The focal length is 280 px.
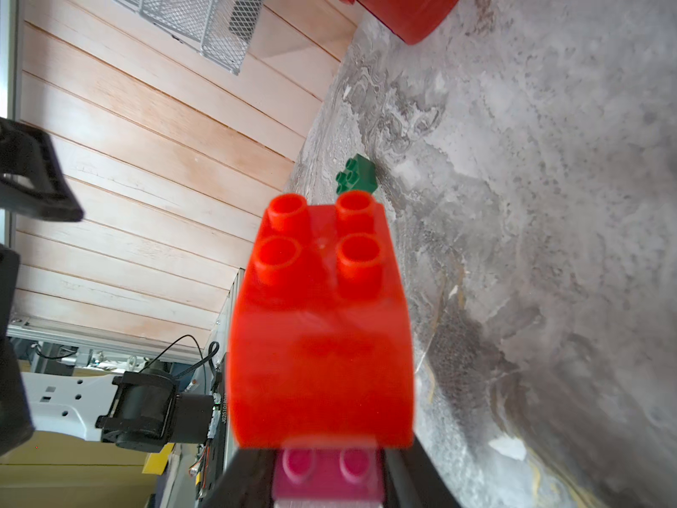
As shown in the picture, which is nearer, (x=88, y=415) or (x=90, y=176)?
(x=88, y=415)

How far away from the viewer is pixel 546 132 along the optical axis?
0.129m

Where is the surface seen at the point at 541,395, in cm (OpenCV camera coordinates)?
(7.2, 4.7, 10.3)

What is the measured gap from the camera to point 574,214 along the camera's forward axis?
11.0 cm

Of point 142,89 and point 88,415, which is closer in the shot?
point 88,415

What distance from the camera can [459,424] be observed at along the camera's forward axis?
0.125 meters

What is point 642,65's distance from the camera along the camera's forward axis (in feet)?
0.344

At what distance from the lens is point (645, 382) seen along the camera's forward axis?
0.083 metres

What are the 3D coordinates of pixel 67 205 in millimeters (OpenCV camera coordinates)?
(-106, -17, 108)

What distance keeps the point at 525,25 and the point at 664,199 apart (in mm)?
120

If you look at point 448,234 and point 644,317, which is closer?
point 644,317

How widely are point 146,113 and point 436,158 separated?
1.659 ft

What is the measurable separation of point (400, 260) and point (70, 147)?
59.6 cm

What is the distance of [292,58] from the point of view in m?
0.470

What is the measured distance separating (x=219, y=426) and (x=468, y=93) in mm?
471

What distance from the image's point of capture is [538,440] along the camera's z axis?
100 mm

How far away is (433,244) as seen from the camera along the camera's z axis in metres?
0.168

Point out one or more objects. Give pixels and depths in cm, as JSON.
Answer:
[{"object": "pink brick", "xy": [327, 479], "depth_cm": 6.5}]
